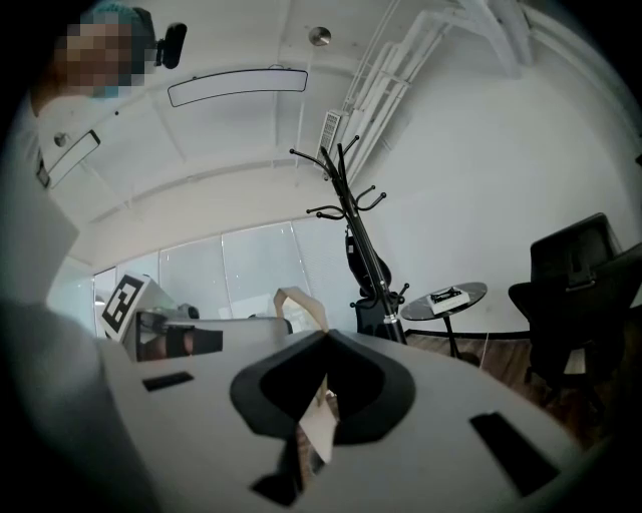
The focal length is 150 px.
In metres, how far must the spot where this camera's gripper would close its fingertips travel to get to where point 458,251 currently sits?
1.861

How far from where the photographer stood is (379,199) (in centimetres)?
49.2

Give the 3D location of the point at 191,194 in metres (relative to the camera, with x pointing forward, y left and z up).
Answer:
(2.002, 2.314, 1.030)

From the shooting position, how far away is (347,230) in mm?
638

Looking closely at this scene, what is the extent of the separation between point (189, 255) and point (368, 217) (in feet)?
9.728

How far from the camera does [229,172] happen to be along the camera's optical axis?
2258mm

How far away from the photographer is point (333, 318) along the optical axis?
2.013 metres

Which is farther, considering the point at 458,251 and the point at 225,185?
the point at 225,185

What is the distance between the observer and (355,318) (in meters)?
2.084

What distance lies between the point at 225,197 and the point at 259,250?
1.136 meters

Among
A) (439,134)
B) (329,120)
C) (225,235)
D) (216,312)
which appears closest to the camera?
(439,134)

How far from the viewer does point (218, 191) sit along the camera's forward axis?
7.007ft

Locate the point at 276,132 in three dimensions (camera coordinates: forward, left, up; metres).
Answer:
(1.852, 0.735, 1.831)

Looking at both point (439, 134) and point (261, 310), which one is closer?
point (439, 134)

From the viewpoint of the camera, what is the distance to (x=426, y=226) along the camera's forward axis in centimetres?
163.2

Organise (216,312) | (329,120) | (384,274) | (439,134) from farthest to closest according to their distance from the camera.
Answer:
(216,312)
(329,120)
(439,134)
(384,274)

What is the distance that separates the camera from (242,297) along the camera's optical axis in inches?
71.07

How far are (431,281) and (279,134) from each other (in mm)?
3004

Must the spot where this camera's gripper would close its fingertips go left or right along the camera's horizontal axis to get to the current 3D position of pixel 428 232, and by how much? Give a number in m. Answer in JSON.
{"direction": "right", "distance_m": 1.264}

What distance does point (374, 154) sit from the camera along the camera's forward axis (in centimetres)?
211.1

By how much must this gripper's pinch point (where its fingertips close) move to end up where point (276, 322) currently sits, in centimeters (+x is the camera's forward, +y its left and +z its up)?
(0.6, 3.2, -0.1)

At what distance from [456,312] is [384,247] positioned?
172.2 cm

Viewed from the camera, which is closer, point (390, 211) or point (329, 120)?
point (329, 120)

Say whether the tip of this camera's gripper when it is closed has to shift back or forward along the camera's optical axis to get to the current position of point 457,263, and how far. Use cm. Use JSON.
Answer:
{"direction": "forward", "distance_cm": 122.5}

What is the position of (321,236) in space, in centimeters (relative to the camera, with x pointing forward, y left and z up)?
(234.4, 5.9, 27.4)

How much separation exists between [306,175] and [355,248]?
98.59 inches

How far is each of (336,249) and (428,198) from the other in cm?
144.7
